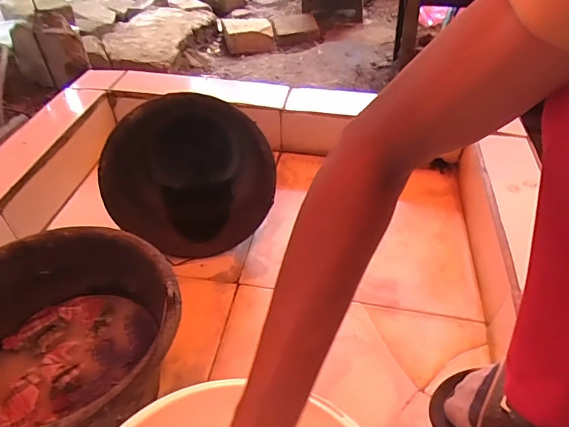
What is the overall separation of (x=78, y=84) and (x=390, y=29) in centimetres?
168.2

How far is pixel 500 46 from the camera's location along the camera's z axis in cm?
20.4

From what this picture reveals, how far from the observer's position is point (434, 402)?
508mm

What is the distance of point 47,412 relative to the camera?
498 millimetres

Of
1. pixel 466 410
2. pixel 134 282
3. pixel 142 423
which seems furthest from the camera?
pixel 134 282

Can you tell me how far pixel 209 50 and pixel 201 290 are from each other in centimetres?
145.2

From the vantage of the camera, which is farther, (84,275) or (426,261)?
(426,261)

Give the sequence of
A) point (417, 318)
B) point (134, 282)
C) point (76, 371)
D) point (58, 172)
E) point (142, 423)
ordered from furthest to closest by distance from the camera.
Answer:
point (58, 172) → point (417, 318) → point (134, 282) → point (76, 371) → point (142, 423)

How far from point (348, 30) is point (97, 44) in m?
1.103

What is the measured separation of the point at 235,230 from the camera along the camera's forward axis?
30.77 inches

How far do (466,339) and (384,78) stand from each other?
1220 mm

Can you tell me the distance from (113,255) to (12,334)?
175 millimetres

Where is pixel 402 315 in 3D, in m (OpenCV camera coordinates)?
(0.186, 0.161, 0.692)

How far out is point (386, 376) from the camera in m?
0.615

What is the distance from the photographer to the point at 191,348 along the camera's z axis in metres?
0.644

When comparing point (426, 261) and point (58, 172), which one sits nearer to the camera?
point (426, 261)

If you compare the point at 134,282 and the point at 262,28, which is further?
the point at 262,28

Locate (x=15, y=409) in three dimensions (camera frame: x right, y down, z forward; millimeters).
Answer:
(-310, 225, 502)

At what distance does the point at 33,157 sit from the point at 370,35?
5.691 ft

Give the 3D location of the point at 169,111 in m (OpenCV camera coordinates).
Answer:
(-0.180, -0.158, 0.679)

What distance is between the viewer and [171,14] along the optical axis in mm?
1900

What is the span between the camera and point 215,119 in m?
0.737

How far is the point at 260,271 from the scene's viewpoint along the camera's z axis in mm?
754
